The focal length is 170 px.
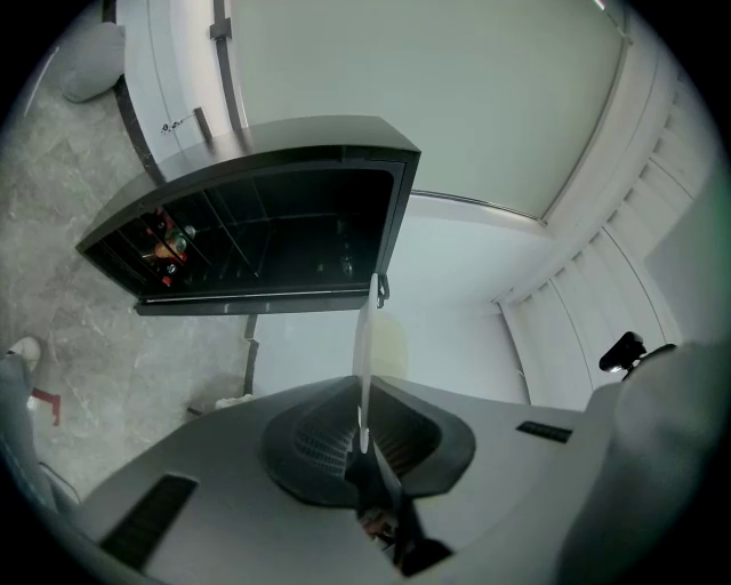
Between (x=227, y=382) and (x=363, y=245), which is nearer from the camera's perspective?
(x=363, y=245)

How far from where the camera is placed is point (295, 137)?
188 millimetres

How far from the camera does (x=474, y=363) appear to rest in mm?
1340

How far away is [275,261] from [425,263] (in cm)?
85.0

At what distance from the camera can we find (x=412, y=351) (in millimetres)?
1361

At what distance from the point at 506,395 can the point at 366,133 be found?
2.045 m

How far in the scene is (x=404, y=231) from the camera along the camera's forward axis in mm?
815

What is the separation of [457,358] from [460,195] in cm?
127.4

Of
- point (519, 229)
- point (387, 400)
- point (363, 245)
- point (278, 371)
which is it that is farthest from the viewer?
point (278, 371)

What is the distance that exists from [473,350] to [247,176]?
1813 mm

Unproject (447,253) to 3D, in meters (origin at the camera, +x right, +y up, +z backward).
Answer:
(0.479, 0.232, -0.966)

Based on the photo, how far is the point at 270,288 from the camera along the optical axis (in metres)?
0.423

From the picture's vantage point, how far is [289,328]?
141.2 cm

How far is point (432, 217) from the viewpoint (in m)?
0.761

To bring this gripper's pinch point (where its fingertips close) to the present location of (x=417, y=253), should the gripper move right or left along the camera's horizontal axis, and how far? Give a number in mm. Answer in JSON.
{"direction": "right", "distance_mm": 280}

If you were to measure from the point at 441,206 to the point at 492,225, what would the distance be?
0.317 meters

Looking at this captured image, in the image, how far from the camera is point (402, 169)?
203 millimetres

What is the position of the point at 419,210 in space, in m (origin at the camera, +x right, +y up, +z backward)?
(0.260, 0.400, -0.786)

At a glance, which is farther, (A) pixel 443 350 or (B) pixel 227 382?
(A) pixel 443 350

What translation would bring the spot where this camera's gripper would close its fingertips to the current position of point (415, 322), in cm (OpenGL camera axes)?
(41.8, -22.3, -137.3)

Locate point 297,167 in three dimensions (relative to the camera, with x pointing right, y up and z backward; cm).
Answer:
(-8.8, 15.8, -18.2)

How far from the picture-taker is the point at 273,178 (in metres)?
0.414

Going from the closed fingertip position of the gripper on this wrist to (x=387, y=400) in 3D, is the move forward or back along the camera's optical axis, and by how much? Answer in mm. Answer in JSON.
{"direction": "back", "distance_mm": 26}

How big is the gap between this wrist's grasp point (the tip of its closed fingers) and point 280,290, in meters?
0.398

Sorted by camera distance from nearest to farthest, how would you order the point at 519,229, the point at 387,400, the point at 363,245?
the point at 387,400, the point at 363,245, the point at 519,229

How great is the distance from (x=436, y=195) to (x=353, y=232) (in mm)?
678

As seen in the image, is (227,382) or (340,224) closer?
(340,224)
